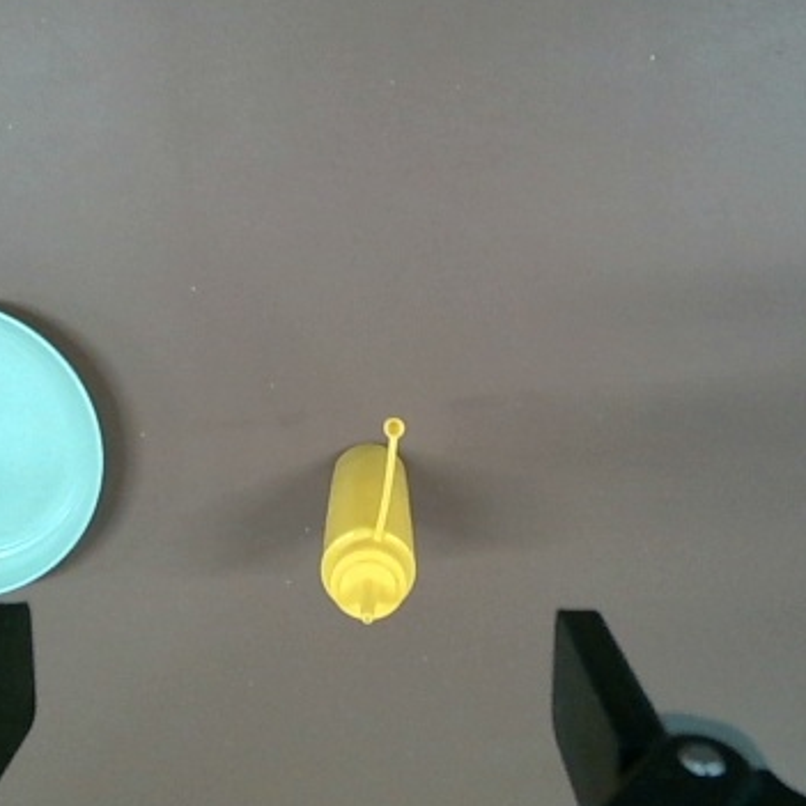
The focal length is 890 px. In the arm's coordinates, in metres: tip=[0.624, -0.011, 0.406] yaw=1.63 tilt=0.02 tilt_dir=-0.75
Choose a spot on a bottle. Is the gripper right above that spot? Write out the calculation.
Bottle: at (370, 538)
Spot straight below the gripper: (347, 314)
Error right in the image ≈ 0.014 m
Error up in the image ≈ -0.092 m
Image right, in the arm's axes = (cos(yaw), sin(yaw)) = (cos(1.63), sin(1.63)) = (-0.059, 0.998)
Image up, in the arm's axes = (-sin(yaw), cos(yaw)) = (-0.998, -0.059)
Move = error right × image right + error up × image up = 0.014 × (-0.059, 0.998) + (-0.092) × (-0.998, -0.059) = (0.091, 0.019) m
Goal = tip + move = (0.624, -0.011) + (0.091, 0.019) = (0.715, 0.008) m
Distance to move = √(0.091² + 0.019²) = 0.093 m
Lined up (within 0.02 m)? 0.093 ≥ 0.02, so no
